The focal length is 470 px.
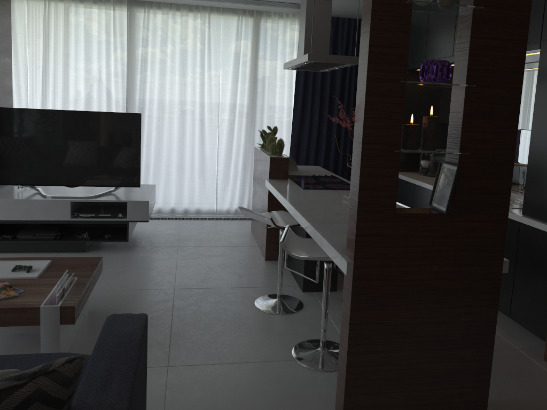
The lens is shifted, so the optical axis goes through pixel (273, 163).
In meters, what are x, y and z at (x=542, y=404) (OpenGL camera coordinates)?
(1.34, -1.21, -2.36)

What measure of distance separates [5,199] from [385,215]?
348cm

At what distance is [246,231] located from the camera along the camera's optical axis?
17.4ft

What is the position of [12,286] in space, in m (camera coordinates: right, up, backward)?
(-1.45, -0.69, -2.62)

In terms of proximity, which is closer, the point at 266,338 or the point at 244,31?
the point at 266,338

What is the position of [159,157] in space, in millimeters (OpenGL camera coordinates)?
(-1390, 70, -5752)

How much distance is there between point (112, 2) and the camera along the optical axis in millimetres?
5503

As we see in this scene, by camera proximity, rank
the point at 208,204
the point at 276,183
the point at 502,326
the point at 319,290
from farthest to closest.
1. the point at 208,204
2. the point at 276,183
3. the point at 319,290
4. the point at 502,326

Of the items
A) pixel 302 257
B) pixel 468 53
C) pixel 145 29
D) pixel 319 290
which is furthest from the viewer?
pixel 145 29

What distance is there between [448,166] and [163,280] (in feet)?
8.20

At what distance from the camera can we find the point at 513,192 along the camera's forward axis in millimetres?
4112

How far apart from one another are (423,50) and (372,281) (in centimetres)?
319

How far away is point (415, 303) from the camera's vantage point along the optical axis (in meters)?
2.13

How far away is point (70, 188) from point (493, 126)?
13.1 feet

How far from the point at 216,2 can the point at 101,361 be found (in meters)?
4.48

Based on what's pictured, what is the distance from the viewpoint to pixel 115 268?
13.0 ft

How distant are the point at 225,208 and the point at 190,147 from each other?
0.89 meters

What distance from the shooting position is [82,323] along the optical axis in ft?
9.75

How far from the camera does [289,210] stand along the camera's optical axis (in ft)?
10.5

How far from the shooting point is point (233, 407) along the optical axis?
222cm

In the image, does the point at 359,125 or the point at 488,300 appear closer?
the point at 359,125

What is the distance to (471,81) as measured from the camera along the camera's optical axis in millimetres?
2037
